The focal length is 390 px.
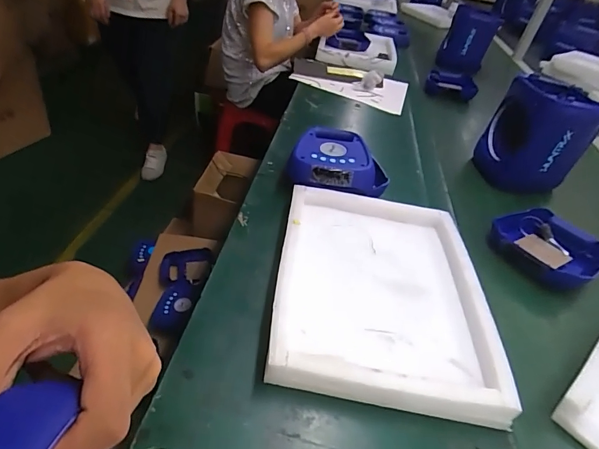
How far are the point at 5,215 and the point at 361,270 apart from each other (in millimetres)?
1899

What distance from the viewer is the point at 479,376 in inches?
20.26

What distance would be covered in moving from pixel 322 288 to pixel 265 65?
1.069m

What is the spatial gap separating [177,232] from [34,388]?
1.369 meters

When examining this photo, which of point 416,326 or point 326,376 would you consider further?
point 416,326

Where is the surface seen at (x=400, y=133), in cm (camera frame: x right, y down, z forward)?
(26.1, -24.1, 102.6)

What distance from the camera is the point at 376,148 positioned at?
1006 mm

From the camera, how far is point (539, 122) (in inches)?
33.55

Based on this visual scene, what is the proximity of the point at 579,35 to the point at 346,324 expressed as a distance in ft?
7.371

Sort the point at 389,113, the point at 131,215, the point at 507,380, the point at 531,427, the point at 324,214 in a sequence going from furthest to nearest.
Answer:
the point at 131,215, the point at 389,113, the point at 324,214, the point at 531,427, the point at 507,380

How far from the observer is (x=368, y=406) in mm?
474

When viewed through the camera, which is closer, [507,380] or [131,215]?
[507,380]

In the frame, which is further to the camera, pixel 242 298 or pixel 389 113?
pixel 389 113

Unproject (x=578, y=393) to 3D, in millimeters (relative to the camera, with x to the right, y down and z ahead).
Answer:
(328, 197, 499)

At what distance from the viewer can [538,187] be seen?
0.939m

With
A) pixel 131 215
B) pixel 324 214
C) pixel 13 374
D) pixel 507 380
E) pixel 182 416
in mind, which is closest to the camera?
pixel 13 374

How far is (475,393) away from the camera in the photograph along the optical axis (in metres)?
0.464

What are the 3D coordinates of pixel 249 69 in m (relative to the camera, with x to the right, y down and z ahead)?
(-0.200, -0.618, 1.509)

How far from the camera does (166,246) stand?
1.400 metres

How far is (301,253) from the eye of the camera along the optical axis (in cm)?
59.1

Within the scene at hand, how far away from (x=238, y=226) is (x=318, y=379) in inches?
11.70

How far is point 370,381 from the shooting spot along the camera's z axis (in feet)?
1.480

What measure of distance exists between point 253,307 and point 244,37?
121.1 cm
